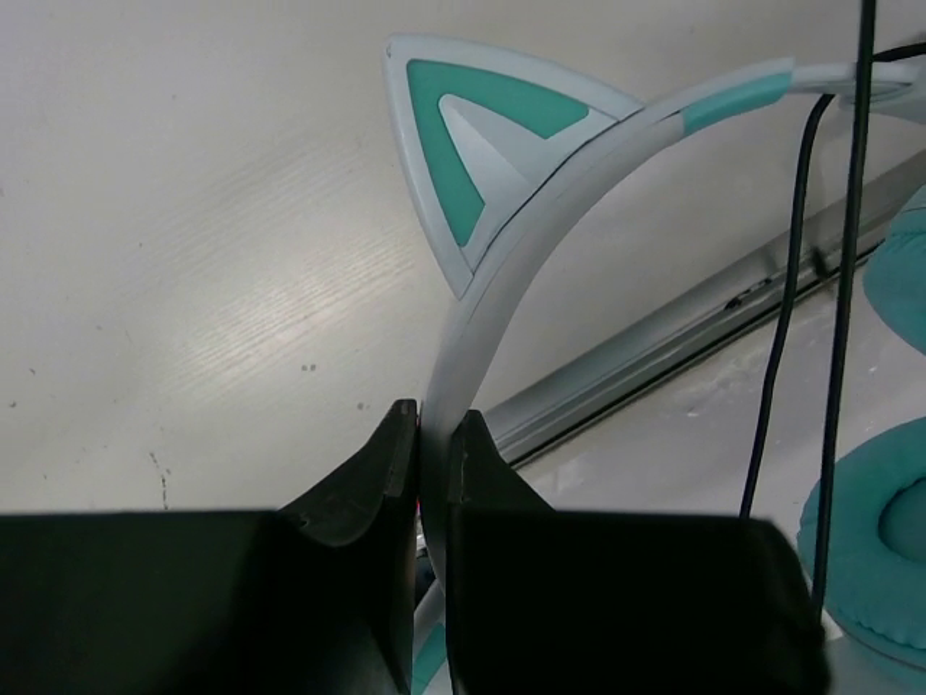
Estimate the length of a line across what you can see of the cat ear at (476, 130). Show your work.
Real span ≈ 3.8 cm
Opposite edges: (388, 45), (537, 189)
Apparent span = √((537 - 388)² + (189 - 45)²) = 207 px
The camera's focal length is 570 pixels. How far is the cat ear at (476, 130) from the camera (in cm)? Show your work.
Distance from the camera = focal length × real span / apparent span = 570 × 3.8 / 207 = 10.5 cm
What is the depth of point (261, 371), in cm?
36.1
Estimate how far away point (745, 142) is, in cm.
35.4
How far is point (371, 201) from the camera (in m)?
0.350
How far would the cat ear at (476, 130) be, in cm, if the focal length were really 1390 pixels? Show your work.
Distance from the camera = focal length × real span / apparent span = 1390 × 3.8 / 207 = 25.5 cm
